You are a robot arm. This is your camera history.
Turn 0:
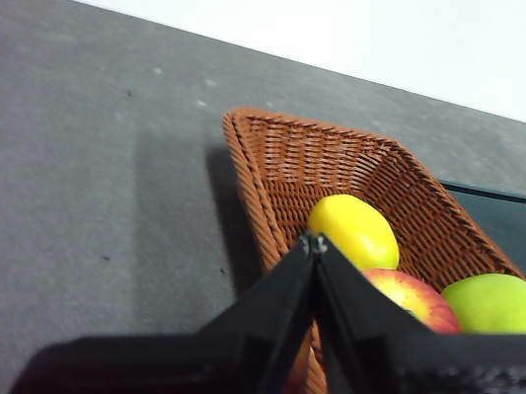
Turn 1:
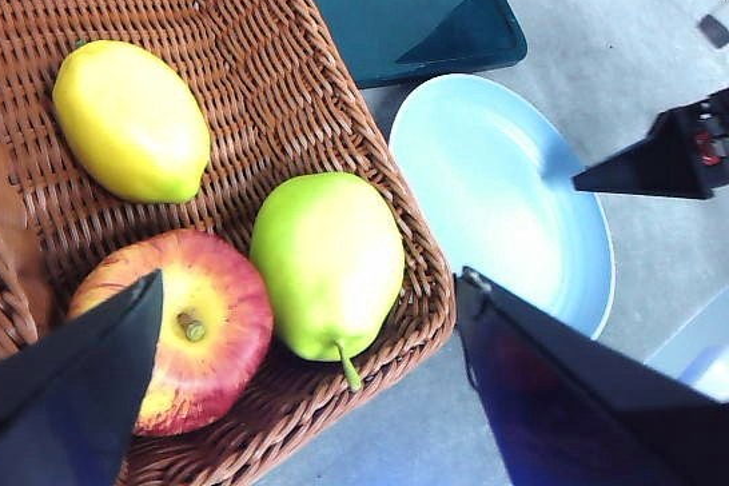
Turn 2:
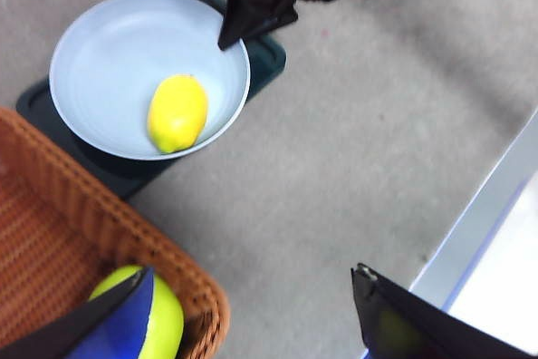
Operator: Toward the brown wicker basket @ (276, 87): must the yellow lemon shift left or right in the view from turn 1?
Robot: Right
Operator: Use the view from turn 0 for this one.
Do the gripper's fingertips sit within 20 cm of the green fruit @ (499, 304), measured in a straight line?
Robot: Yes
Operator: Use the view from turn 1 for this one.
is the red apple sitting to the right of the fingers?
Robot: No
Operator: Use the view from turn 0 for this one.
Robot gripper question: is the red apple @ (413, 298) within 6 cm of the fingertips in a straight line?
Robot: No
